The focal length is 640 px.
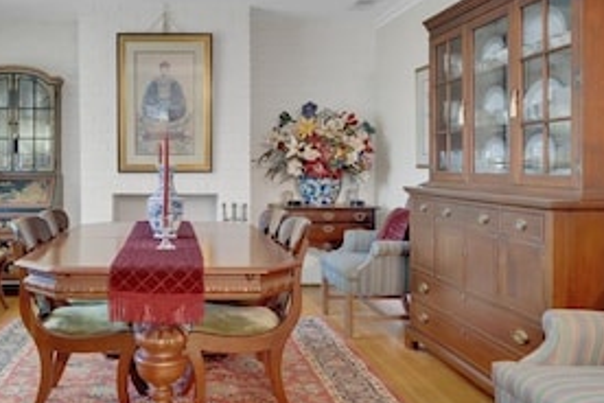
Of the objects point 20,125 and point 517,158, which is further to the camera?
point 20,125

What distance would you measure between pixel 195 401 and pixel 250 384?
0.69m

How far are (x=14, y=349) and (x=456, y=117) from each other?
3.01 metres

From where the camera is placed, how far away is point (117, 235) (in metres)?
3.30

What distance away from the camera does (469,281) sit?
3505 millimetres

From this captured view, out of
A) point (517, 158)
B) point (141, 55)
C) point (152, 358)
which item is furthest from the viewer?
point (141, 55)

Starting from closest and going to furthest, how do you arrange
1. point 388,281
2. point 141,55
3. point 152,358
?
1. point 152,358
2. point 388,281
3. point 141,55

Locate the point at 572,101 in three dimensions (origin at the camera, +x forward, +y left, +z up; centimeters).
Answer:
(287, -109, 42)

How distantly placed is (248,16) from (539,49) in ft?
9.73

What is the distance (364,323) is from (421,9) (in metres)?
2.47

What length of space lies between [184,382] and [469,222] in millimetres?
1693

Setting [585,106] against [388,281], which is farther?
[388,281]

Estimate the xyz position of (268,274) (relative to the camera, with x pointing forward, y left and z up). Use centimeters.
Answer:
(251, 15, -28)

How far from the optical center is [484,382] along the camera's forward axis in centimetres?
332

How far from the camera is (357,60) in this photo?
20.3 ft

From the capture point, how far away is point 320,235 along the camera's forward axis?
559cm

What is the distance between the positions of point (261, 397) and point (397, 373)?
0.87 metres

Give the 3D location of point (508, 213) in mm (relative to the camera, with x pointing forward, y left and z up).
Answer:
(3132, -908, -45)

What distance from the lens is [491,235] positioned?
129 inches

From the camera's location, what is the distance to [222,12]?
213 inches

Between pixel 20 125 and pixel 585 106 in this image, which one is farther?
pixel 20 125

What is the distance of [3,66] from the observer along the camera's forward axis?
5281 millimetres

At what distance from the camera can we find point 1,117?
17.5ft
